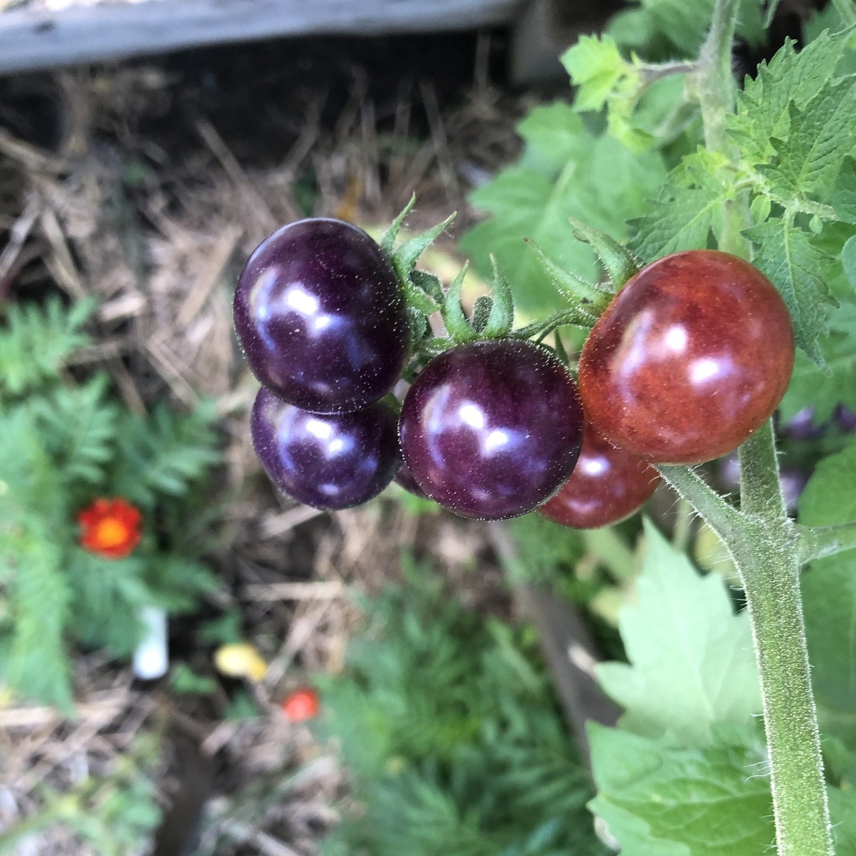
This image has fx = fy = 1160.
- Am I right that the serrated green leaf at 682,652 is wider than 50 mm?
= no
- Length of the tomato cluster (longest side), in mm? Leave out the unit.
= 70
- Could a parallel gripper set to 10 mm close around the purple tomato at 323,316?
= no
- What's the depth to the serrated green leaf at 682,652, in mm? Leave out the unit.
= 235
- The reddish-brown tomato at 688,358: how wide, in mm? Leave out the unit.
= 29
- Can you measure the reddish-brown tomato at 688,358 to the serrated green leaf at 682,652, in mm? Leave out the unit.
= 106
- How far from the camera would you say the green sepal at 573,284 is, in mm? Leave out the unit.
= 158
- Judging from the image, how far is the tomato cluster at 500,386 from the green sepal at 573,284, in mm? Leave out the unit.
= 19
